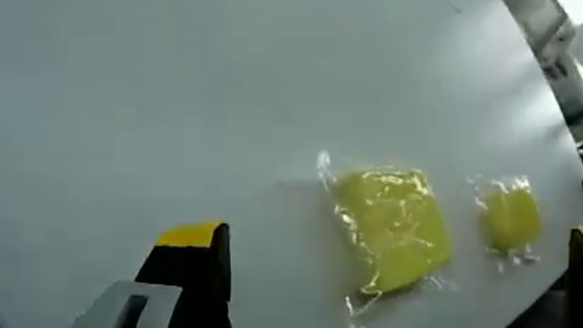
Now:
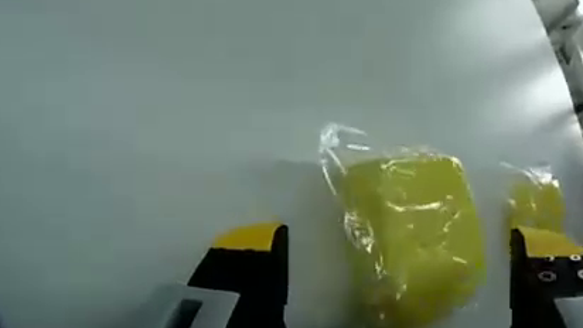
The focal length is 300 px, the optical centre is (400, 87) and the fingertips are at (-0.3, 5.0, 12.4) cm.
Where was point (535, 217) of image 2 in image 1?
[509, 218]
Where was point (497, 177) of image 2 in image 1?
[471, 187]
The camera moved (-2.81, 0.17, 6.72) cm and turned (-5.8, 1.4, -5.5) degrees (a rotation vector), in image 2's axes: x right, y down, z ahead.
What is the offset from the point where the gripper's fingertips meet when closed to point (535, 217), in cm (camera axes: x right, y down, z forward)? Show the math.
In image 1: (509, 218)
Lens distortion: too large to triangulate
Estimated depth: about 24.4 cm
Right of the camera: about 12.8 cm
Down from the camera: about 12.2 cm
Offset = (right, down, depth) - fingertips = (12.8, 12.2, 24.4) - (-0.3, 5.0, 12.4) = (13.1, 7.2, 12.0) cm
Would closing now pinch that exact spot? no
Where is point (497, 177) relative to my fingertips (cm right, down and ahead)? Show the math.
In image 1: (471, 187)
Lens distortion: small
Corrected for the turn = (471, 187) rotated by (5.8, -1.4, 5.5) degrees = (453, 160)
Disparity in x = 453 - 497 = -44 px
Pixels from centre = 453 - 400 = 53 px
Depth = (focal length * move right - pixels from centre * move ahead) / disparity = (300 * (-2.81) - 53 * 6.72) / (-44) = (-843 - 356.16) / (-44) = -1199.16 / (-44) = 27.3 cm
Right of the camera: about 9.5 cm
Down from the camera: about 8.7 cm
Offset = (right, down, depth) - fingertips = (9.5, 8.7, 27.3) - (-0.3, 5.0, 12.4) = (9.8, 3.7, 14.9) cm
Would closing now pinch that exact spot? no
